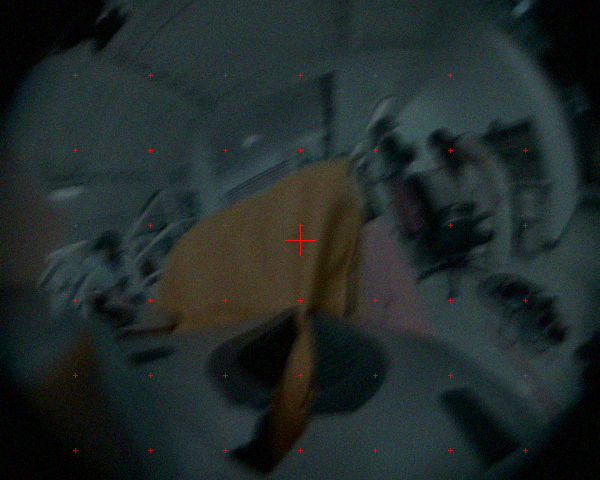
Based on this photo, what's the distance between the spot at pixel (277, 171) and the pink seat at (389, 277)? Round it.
7.43 meters
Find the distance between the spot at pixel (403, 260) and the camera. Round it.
0.41 meters
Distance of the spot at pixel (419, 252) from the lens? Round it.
1.45 meters
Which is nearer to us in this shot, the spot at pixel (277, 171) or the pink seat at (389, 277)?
The pink seat at (389, 277)
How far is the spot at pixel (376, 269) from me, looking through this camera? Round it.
0.46 meters
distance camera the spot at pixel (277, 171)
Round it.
6.74 meters
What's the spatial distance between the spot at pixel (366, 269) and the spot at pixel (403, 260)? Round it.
0.14 meters
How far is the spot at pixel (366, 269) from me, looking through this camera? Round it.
0.51 meters
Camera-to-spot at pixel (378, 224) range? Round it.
0.52 meters
